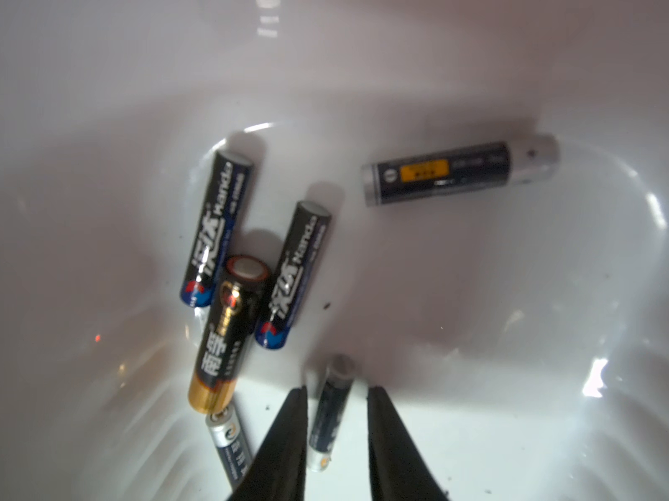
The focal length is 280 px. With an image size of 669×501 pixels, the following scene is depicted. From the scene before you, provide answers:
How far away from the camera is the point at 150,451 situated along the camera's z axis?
0.091 metres

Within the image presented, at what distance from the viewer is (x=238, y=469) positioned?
0.108m

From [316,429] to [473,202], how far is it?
85 millimetres

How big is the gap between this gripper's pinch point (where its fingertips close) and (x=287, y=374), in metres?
0.019

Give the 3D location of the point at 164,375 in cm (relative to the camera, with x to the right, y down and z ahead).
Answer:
(-5.5, 3.8, 9.2)

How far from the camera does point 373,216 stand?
0.077 m

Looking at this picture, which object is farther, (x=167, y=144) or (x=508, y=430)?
(x=508, y=430)

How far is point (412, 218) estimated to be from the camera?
0.250 feet

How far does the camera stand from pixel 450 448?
0.347ft

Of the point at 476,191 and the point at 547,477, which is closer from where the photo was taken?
the point at 476,191

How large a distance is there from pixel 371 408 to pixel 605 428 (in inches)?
2.88

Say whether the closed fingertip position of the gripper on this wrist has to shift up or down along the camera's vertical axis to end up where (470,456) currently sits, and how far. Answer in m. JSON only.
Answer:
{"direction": "down", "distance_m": 0.023}

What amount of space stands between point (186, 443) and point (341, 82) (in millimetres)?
125

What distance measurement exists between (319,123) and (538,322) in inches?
3.24

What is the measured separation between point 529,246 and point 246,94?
81 millimetres

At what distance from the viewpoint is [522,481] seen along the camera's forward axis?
0.355 ft

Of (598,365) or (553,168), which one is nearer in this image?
(553,168)

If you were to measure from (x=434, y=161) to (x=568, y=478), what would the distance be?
11.6 centimetres

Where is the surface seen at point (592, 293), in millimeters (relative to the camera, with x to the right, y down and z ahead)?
(72, 11, 79)

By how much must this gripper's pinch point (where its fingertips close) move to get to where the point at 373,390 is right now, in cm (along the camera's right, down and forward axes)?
(1.2, -0.6, -0.4)

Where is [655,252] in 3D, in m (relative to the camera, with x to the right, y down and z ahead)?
(0.081, 0.001, 0.071)

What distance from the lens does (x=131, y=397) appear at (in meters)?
0.081

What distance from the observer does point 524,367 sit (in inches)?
3.55

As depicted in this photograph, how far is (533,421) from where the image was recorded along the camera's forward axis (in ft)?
0.320

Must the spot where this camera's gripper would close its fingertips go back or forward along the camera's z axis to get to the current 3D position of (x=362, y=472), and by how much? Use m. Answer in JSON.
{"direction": "forward", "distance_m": 0.019}
